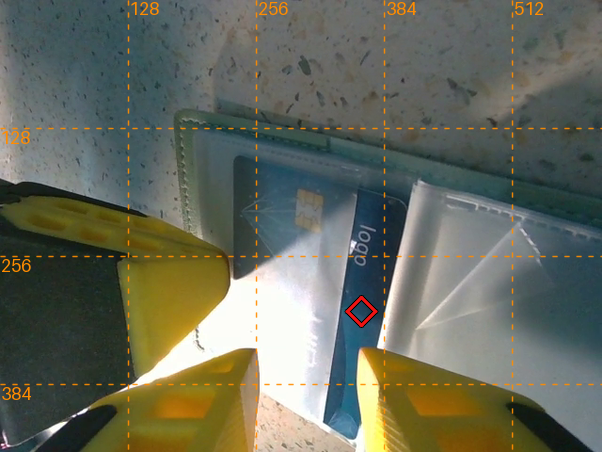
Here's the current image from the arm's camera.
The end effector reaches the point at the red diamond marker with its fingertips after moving 1.5 centimeters to the right, 0.6 centimeters up and 1.5 centimeters forward.
